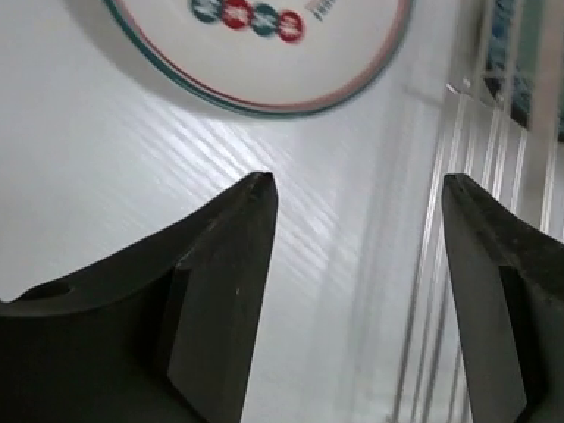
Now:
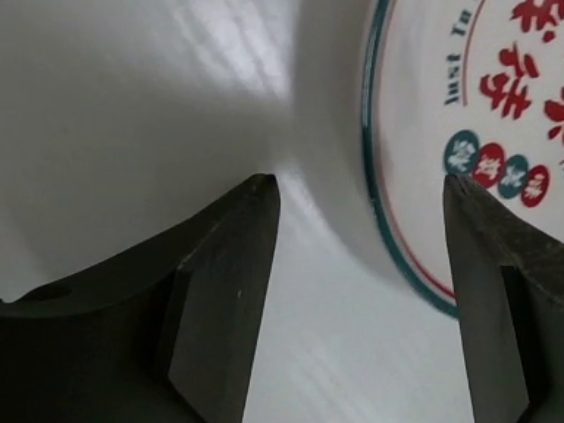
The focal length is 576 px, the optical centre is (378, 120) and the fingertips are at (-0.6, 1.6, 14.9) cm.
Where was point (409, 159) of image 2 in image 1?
[153, 7]
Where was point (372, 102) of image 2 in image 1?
out of view
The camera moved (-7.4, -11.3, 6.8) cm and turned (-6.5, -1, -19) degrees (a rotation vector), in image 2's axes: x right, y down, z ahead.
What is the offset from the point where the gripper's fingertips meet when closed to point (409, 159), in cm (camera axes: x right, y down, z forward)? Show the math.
Match in image 1: (153, 7)
Lens distortion: small
With the camera's turn undone = (153, 7) rotated by (6.5, 1, 19) degrees = (218, -129)
Shift in y = -129 - 159 = -288 px
Pixels from centre = -129 - 120 = -249 px
Depth = (focal length · move down - pixels from centre · move ahead) / shift = (576 · (-11.3) - (-249) · 6.8) / (-288) = (-6508.8 - (-1693.2)) / (-288) = -4815.6 / (-288) = 16.7 cm
Right of the camera = (x - centre x) · depth / focal length = (409 - 378) · 16.7 / 576 = 0.9 cm
Down from the camera = (y - centre y) · depth / focal length = (159 - 120) · 16.7 / 576 = 1.1 cm
Offset = (right, down, depth) - fingertips = (0.9, 1.1, 16.7) - (-0.6, 1.6, 14.9) = (1.5, -0.5, 1.8) cm
Is that point where the fingertips would close? maybe
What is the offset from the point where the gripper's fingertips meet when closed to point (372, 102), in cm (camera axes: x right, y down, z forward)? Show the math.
Match in image 1: out of view, so can't triangulate
Depth by eye ≈ 14.8 cm
Right of the camera = (x - centre x) · depth / focal length = (372 - 378) · 14.8 / 576 = -0.2 cm
Down from the camera = (y - centre y) · depth / focal length = (102 - 120) · 14.8 / 576 = -0.5 cm
Offset = (right, down, depth) - fingertips = (-0.2, -0.5, 14.8) - (-0.6, 1.6, 14.9) = (0.4, -2.1, -0.1) cm
Is that point where the fingertips would close? no
